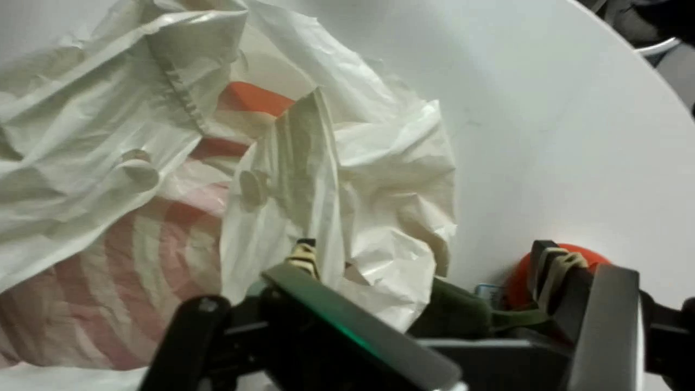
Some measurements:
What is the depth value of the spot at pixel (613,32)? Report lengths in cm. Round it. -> Approx. 30 centimetres
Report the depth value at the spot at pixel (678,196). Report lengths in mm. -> Approx. 322 millimetres
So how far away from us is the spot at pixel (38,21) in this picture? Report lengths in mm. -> Approx. 301 millimetres
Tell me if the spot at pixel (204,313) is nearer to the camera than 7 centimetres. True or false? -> False
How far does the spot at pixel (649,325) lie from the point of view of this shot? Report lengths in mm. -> Approx. 94 millimetres
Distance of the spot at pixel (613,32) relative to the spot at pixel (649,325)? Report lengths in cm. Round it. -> Approx. 29 centimetres
